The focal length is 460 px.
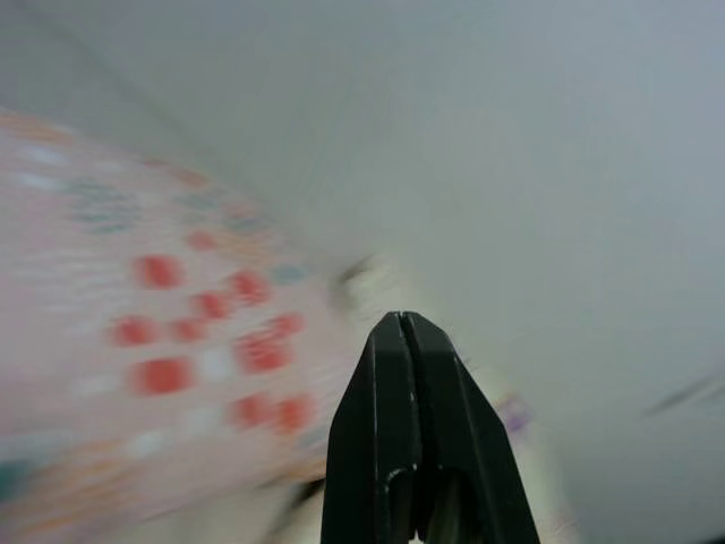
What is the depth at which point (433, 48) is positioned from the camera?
77.5 cm

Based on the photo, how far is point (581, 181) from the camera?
2.688ft

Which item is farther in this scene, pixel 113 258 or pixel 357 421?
pixel 113 258

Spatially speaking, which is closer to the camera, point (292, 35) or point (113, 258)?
point (113, 258)

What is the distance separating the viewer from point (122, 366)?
25.0cm

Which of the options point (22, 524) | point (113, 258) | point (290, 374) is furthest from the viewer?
point (290, 374)

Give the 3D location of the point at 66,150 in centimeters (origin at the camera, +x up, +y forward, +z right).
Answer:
(8.5, 32.3, -21.1)

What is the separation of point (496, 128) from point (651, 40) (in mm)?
279

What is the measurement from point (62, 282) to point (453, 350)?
9.57 inches

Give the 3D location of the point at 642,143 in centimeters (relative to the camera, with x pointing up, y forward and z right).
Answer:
(22.2, 79.4, 48.9)

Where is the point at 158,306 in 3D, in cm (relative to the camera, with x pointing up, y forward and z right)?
(-2.3, 28.7, -12.9)

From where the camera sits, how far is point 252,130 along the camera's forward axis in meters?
0.846

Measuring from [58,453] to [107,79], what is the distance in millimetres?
776

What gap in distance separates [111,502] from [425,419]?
0.785ft

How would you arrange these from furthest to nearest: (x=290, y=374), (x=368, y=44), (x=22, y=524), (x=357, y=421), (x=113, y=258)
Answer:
1. (x=368, y=44)
2. (x=290, y=374)
3. (x=113, y=258)
4. (x=22, y=524)
5. (x=357, y=421)

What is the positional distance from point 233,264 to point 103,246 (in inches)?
4.04

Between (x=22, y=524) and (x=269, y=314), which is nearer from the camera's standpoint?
(x=22, y=524)

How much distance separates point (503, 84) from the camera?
78.3 cm

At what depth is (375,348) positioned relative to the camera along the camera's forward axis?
89mm

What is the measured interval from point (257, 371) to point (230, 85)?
0.657 meters

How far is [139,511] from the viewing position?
0.252 meters

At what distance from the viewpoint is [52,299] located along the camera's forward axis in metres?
0.240

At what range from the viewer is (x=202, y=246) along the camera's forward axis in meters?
0.350
